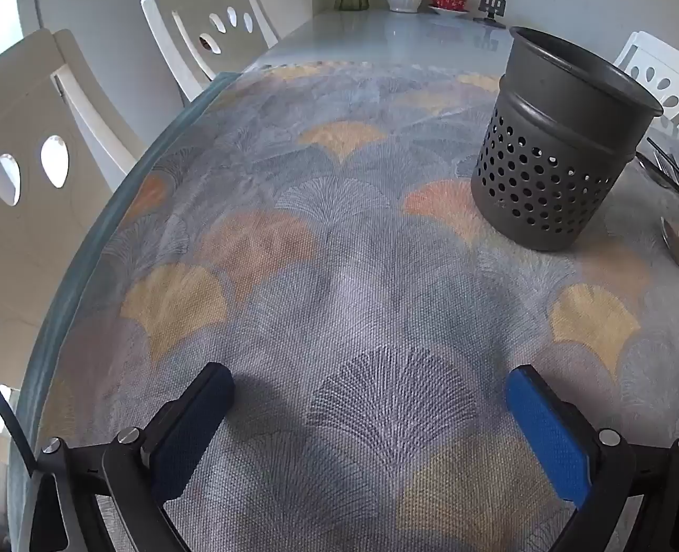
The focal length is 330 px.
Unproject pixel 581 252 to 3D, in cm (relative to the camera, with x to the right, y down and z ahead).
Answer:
(12.6, -1.2, 13.6)

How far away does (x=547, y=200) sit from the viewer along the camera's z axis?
0.115 m

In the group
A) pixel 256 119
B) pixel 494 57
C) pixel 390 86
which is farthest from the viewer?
pixel 494 57

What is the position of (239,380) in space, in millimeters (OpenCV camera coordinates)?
(-37, 38, 111)

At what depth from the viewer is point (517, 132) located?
4.16 inches

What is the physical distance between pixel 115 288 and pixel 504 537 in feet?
0.632

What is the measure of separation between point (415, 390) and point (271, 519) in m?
0.066

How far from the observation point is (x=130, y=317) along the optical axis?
0.414 ft

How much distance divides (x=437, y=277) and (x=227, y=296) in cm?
8.8

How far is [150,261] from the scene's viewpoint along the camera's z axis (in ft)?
0.470

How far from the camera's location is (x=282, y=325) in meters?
0.122

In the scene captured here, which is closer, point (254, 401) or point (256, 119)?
point (254, 401)

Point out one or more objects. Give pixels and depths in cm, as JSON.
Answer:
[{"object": "dark perforated utensil holder", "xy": [560, 147], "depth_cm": 9.5}, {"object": "patterned worktop", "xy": [318, 264], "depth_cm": 13.8}]

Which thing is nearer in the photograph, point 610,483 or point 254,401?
point 610,483

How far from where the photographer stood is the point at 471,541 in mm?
71

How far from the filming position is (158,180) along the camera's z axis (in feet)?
0.597

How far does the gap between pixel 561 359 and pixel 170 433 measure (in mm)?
138

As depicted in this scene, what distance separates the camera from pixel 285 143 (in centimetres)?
19.9
